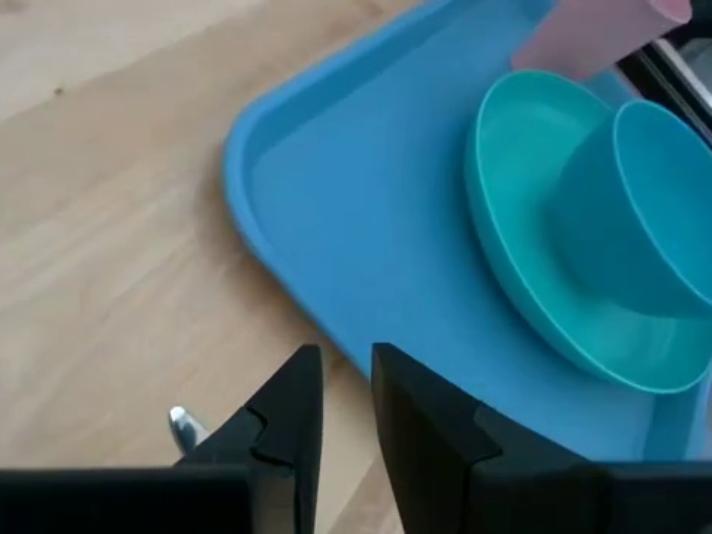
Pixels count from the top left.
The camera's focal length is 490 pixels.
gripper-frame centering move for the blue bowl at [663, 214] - 268 millimeters right, 26 millimeters down
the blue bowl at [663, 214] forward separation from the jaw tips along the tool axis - 264 millimeters
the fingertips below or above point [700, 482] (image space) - above
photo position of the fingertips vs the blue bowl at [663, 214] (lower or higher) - lower
